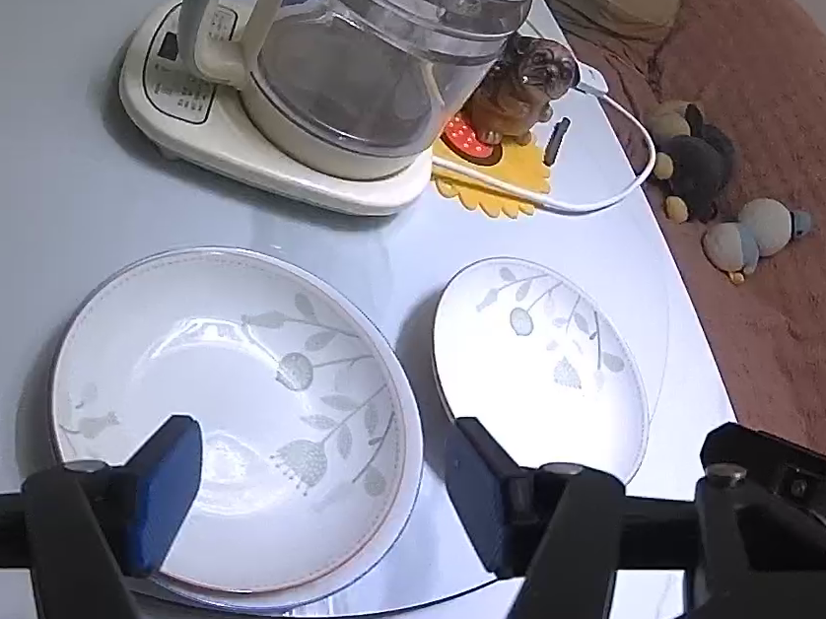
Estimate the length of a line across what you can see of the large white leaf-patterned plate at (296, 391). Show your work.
Actual size ≈ 19.2 cm
Edge pixels: (120, 272), (363, 571)
Apparent size = √((363 − 120)² + (571 − 272)²) = 385 px
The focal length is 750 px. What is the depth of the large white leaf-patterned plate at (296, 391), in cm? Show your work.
Distance from the camera = focal length × actual size / apparent size = 750 × 19.2 / 385 = 37.4 cm
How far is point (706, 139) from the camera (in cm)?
151.2
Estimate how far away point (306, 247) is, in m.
0.492
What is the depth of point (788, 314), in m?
1.395
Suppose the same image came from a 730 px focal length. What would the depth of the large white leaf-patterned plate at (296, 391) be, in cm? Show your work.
Distance from the camera = focal length × actual size / apparent size = 730 × 19.2 / 385 = 36.4 cm
